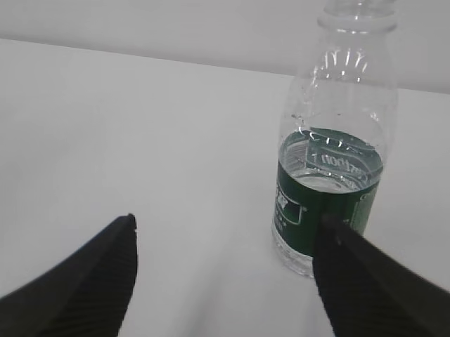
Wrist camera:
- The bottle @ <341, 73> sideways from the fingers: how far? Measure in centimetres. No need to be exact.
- right: 17 centimetres
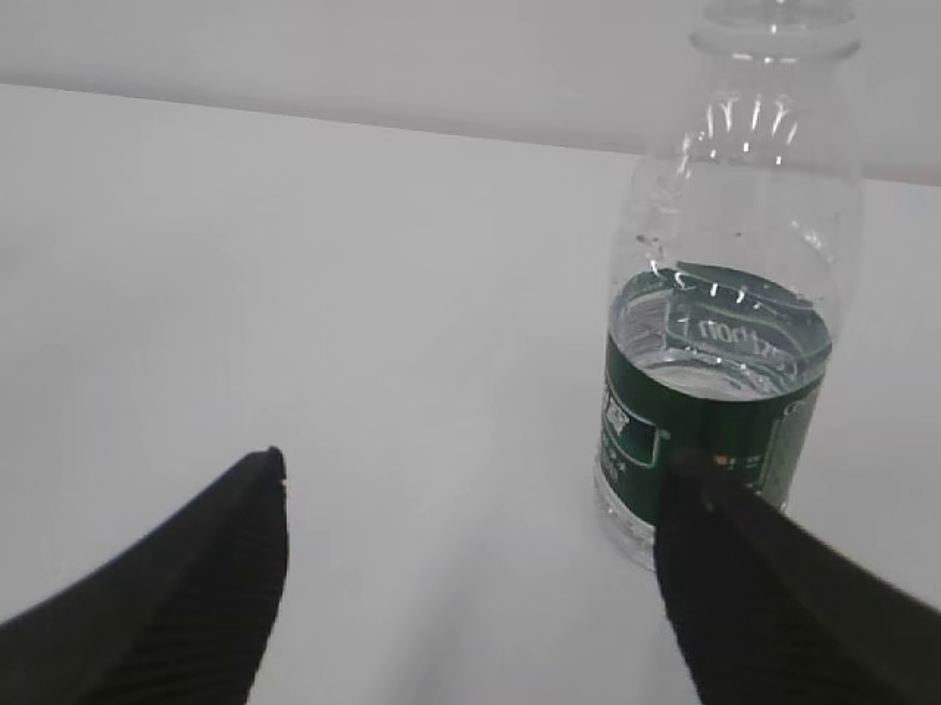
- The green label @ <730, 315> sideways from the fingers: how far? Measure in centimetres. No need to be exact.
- right: 6 centimetres
